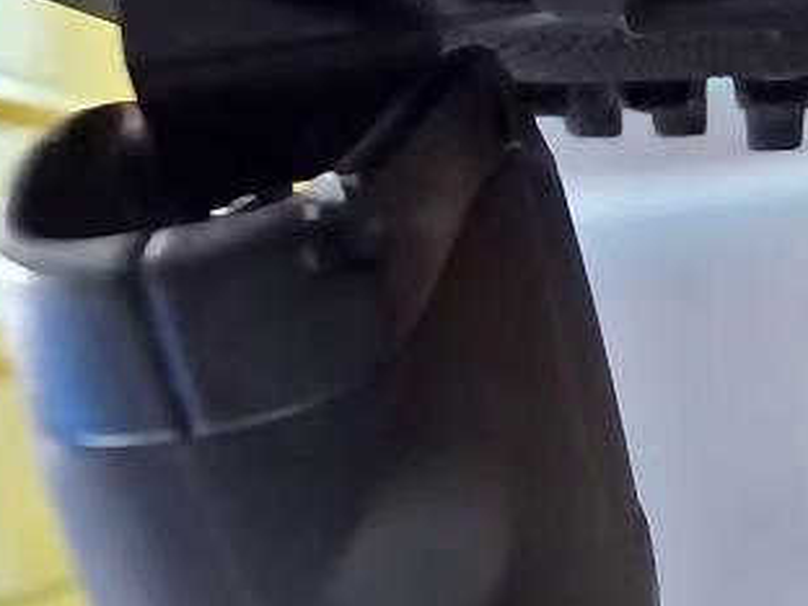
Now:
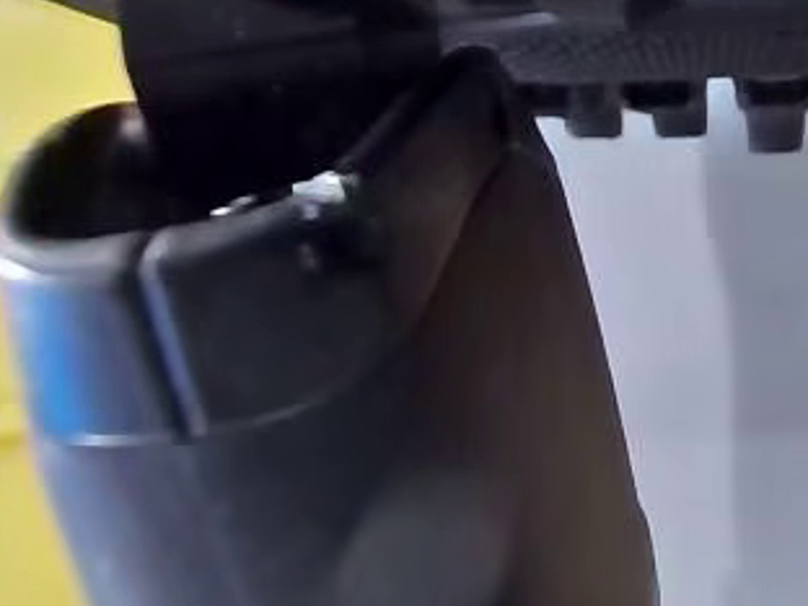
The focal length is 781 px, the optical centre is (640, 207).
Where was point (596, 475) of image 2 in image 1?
on the gripper
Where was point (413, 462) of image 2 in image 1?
on the gripper
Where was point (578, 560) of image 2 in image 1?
on the gripper
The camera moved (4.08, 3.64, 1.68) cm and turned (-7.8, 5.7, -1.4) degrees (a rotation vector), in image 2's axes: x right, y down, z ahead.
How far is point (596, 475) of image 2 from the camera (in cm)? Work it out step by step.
Match in image 1: it moves with the camera, so can't triangulate
Estimated depth ~ 8.1 cm
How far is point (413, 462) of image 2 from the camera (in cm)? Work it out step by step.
Match in image 1: it moves with the camera, so can't triangulate
Estimated depth ~ 5.9 cm
